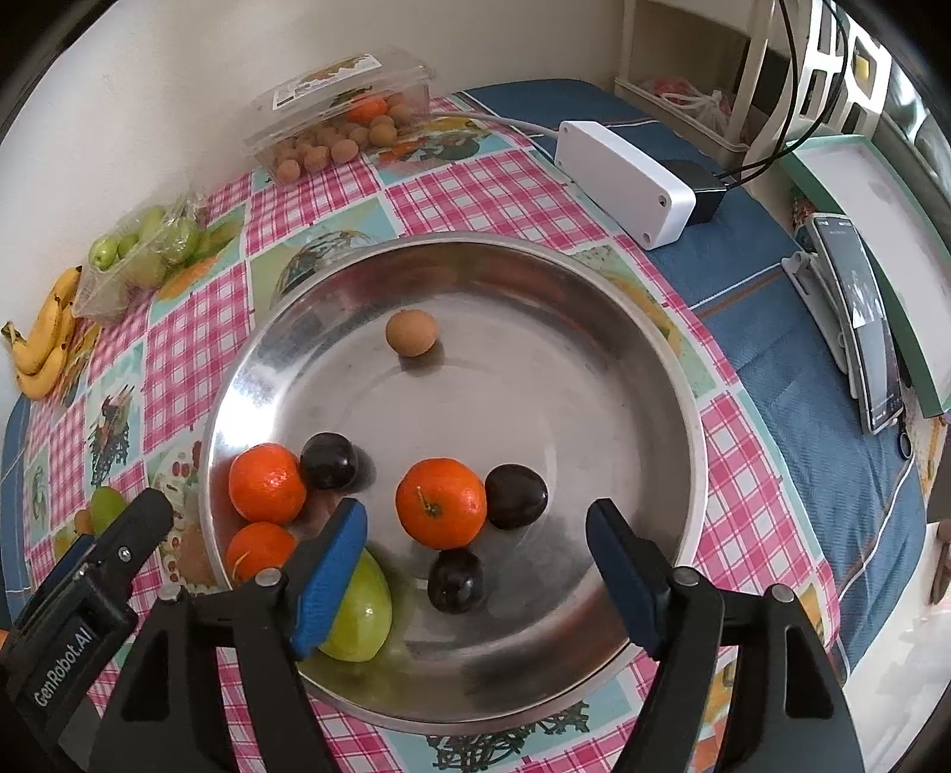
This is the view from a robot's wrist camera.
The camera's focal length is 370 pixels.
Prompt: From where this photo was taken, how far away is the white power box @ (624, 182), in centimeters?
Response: Looks like 18.6 centimeters.

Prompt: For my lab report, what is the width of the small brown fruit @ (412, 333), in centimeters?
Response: Around 2.7 centimeters, I'd say.

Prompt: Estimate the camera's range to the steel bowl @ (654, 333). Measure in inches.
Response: About 5.7 inches.

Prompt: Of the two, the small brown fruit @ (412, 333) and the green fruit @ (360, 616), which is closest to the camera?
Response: The green fruit is closer to the camera.

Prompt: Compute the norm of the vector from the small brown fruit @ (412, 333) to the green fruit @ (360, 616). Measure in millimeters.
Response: ~128 millimeters

